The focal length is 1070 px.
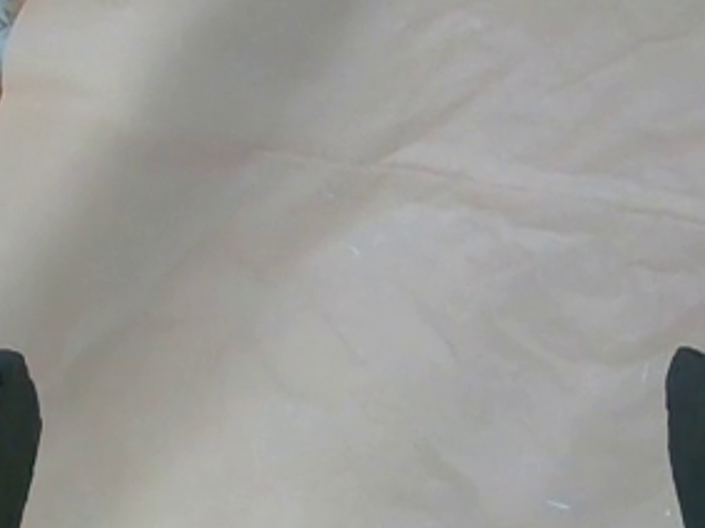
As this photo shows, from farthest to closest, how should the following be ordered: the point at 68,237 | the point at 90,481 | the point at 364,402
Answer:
the point at 68,237, the point at 90,481, the point at 364,402

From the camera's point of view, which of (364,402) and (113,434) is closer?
(364,402)

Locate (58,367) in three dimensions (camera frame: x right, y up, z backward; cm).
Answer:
(-11.2, -3.9, -40.9)

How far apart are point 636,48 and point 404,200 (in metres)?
0.092

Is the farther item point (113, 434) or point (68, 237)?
point (68, 237)

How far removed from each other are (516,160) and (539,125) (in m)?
0.014

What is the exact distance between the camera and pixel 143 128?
1.421 feet

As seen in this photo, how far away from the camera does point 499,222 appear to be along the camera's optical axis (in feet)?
1.156

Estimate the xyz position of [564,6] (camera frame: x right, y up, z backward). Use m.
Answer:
(0.074, 0.090, -0.371)

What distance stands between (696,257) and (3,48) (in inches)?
12.34

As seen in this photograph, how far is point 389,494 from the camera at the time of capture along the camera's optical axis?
33.5 centimetres

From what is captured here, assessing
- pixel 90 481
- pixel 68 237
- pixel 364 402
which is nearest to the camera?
pixel 364 402

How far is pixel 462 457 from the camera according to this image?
32.9 centimetres

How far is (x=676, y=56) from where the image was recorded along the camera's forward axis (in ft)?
1.136

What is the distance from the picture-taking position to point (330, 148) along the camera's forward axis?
393 millimetres

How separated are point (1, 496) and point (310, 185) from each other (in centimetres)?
26.2

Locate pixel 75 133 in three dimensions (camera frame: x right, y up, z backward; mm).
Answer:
(-116, 55, -447)

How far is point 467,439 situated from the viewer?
331 millimetres

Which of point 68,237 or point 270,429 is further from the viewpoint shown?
point 68,237

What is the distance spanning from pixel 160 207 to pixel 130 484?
4.21 inches

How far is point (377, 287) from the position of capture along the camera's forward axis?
36.4cm

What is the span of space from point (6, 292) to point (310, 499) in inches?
6.49

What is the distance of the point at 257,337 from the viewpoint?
0.377 meters
